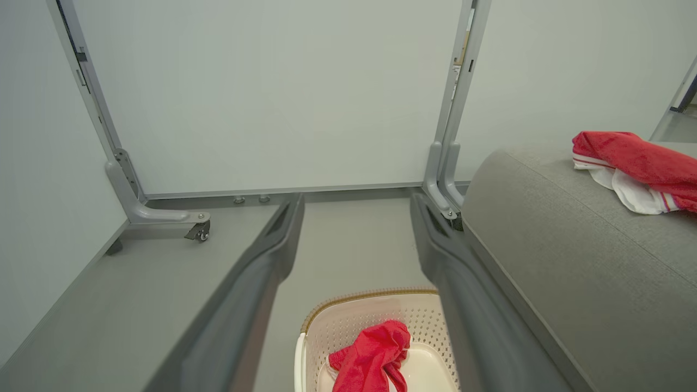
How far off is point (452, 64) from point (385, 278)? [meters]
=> 0.643 meters
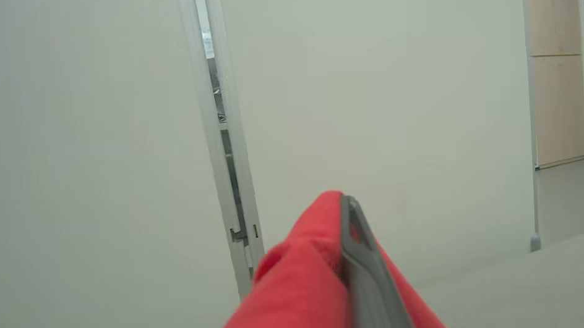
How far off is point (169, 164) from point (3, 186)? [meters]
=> 0.317 meters
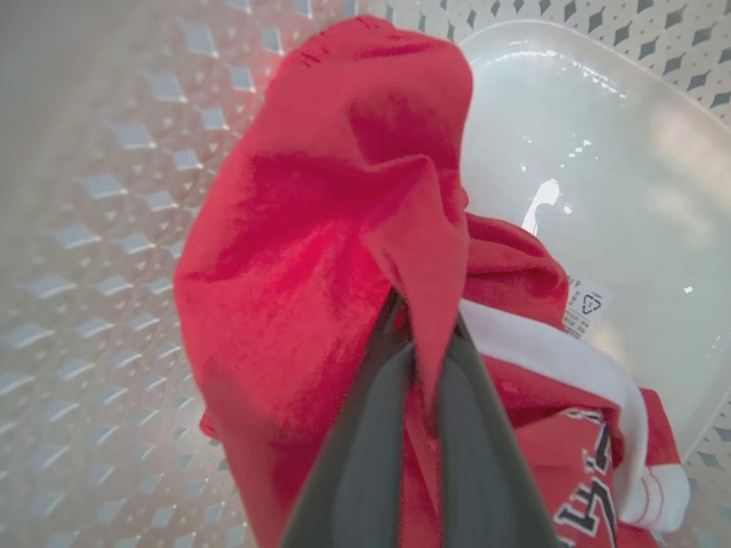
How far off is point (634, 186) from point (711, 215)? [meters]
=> 0.037 meters
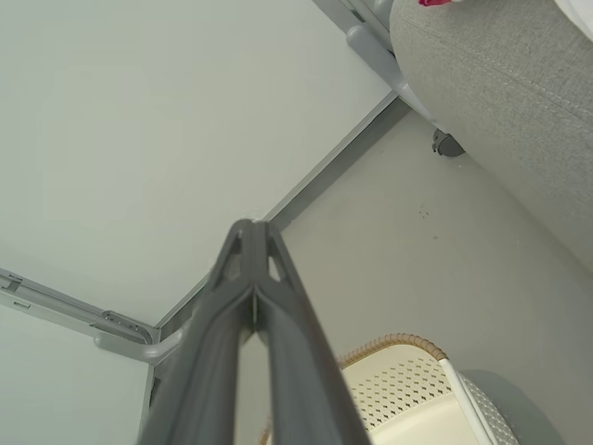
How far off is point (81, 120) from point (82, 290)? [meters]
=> 0.506 meters
